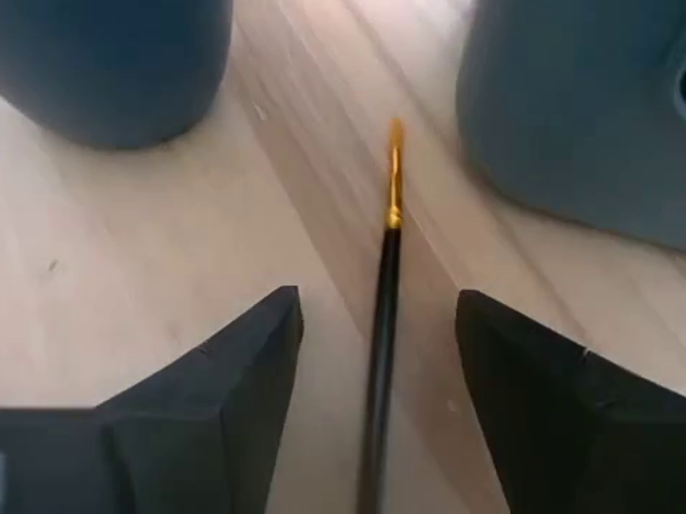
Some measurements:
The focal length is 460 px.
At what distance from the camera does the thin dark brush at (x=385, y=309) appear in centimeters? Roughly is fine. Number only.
11
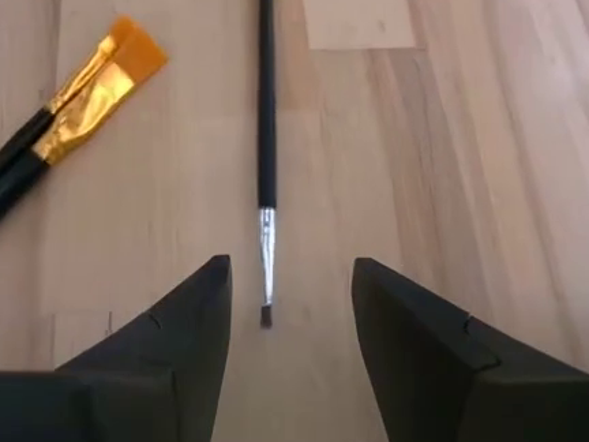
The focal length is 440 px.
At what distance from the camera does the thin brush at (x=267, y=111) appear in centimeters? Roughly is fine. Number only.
15
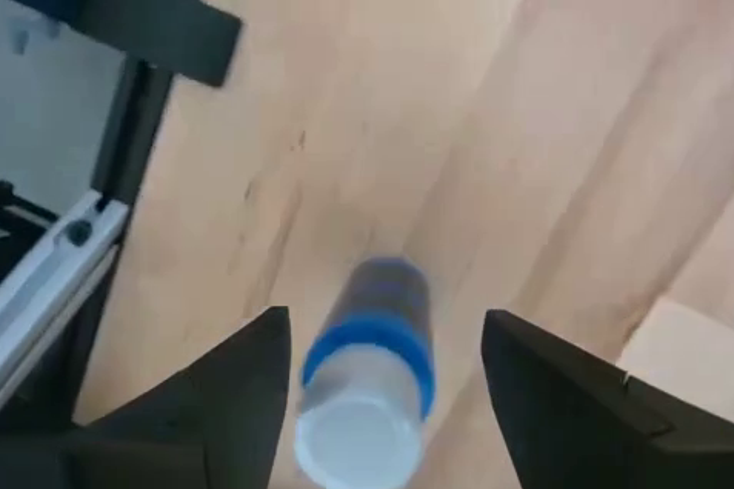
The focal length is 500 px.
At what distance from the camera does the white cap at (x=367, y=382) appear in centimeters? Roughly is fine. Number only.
9
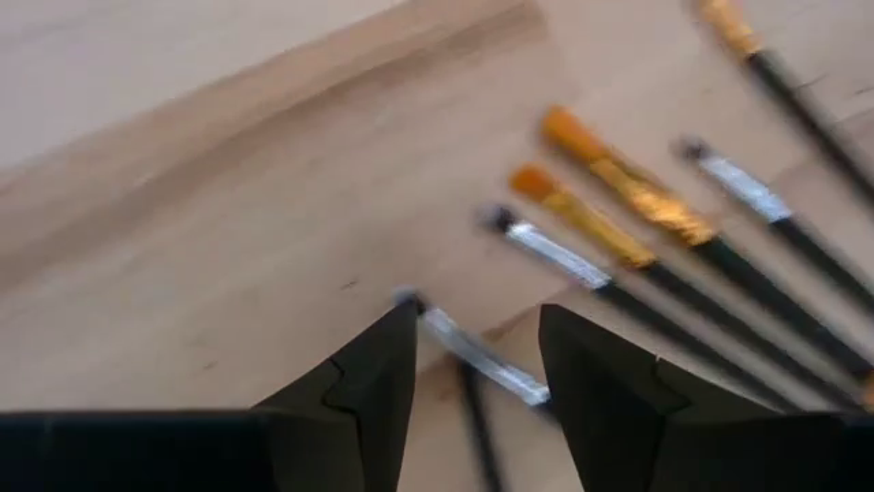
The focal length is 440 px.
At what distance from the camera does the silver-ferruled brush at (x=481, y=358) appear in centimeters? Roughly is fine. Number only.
13
